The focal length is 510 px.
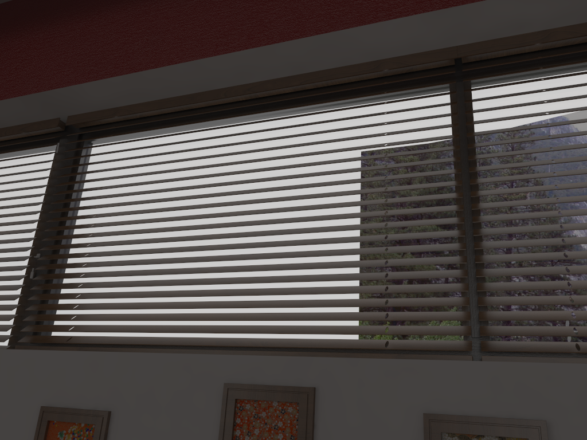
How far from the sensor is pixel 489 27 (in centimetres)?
138

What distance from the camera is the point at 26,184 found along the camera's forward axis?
79.8 inches

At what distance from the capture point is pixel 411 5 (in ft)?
4.49

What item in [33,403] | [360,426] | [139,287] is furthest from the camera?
[139,287]

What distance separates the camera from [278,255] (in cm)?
145

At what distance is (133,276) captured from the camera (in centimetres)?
168

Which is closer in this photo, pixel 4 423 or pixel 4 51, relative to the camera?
pixel 4 423

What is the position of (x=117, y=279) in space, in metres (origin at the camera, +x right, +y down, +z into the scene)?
(-0.59, 0.20, 1.70)

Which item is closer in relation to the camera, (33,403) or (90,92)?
(33,403)

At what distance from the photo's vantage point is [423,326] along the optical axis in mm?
1260

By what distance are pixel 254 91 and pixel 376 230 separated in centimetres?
62

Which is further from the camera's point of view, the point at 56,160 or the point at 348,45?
the point at 56,160

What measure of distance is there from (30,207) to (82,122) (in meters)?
0.40

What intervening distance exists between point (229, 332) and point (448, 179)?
0.74 metres

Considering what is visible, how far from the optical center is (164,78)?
5.55 ft

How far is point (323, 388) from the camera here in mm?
1003

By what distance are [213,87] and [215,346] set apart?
0.85 m

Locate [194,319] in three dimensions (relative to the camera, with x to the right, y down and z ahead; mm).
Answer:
(-287, 287, 1466)

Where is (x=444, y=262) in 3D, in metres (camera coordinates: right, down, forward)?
(0.38, 0.11, 1.27)

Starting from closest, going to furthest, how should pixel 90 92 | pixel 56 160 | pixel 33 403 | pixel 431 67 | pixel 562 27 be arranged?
pixel 33 403, pixel 562 27, pixel 431 67, pixel 90 92, pixel 56 160

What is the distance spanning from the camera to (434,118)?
1.41 metres

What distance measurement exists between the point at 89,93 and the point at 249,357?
3.97ft

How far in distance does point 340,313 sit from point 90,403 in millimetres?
642
